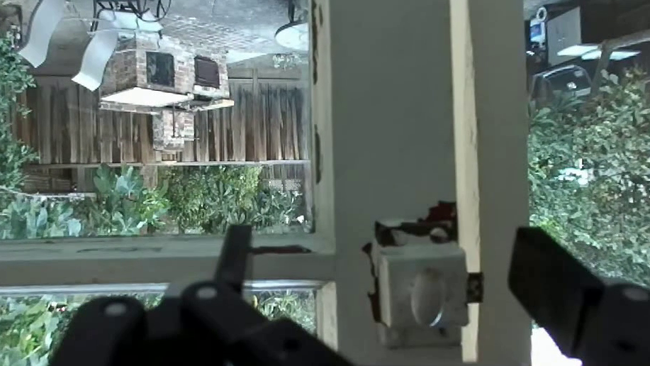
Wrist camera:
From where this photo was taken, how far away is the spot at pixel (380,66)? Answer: 20.0 cm
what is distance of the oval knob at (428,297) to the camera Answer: 17.4 cm
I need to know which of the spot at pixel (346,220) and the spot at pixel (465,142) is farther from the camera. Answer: the spot at pixel (465,142)
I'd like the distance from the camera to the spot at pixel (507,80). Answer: 31.1 cm
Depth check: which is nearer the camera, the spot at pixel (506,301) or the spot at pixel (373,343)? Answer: the spot at pixel (373,343)
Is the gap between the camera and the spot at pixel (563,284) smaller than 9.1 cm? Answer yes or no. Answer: no
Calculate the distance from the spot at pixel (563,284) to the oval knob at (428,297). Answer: 4.7 cm
